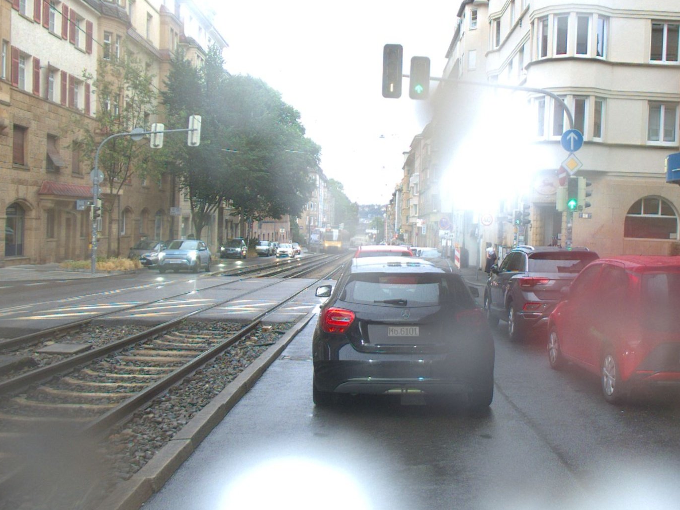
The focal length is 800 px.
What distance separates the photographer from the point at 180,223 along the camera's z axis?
67.2m

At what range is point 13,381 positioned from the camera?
871 cm

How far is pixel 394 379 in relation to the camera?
722 cm

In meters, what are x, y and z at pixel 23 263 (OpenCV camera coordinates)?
(-14.60, 0.35, 38.33)

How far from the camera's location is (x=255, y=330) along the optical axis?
50.1ft

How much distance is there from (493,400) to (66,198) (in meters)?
37.0

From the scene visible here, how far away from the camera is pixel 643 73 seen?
106 ft

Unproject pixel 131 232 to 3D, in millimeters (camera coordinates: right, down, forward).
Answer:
(-13751, -1440, 54502)

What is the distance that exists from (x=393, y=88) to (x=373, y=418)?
1449 cm

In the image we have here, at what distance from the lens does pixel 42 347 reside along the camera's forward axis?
12.6 meters

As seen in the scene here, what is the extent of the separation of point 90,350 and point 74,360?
1.09 metres

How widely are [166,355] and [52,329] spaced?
2601 mm

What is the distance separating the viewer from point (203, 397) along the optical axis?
804 centimetres

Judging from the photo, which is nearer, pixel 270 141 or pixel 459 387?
pixel 459 387

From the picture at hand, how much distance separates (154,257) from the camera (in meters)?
43.4

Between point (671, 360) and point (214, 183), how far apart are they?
161 feet

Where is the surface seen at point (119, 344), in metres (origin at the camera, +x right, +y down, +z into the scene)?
(-3.18, 1.24, 11.92)

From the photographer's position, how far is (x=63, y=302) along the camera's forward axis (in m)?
19.4

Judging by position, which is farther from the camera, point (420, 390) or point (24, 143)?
point (24, 143)

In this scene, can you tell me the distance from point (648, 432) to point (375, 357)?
2535mm

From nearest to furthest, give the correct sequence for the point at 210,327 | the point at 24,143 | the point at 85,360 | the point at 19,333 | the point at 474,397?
the point at 474,397 → the point at 85,360 → the point at 19,333 → the point at 210,327 → the point at 24,143

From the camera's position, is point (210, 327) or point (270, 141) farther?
point (270, 141)

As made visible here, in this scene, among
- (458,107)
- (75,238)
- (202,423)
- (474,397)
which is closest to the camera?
(202,423)
